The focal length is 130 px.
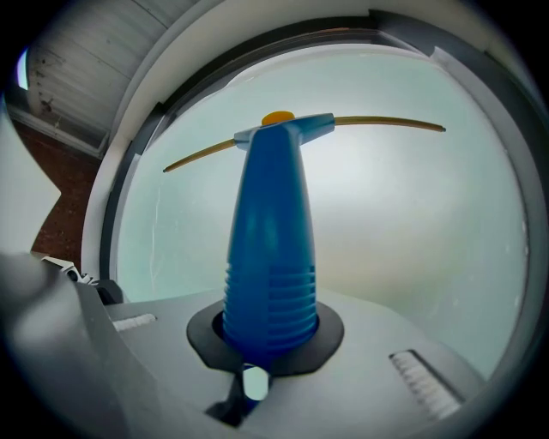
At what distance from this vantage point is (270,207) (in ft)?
0.17

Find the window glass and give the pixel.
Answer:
(420, 232)

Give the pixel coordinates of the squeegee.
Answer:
(270, 232)

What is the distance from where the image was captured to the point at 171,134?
385 mm

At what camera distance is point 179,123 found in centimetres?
38.2
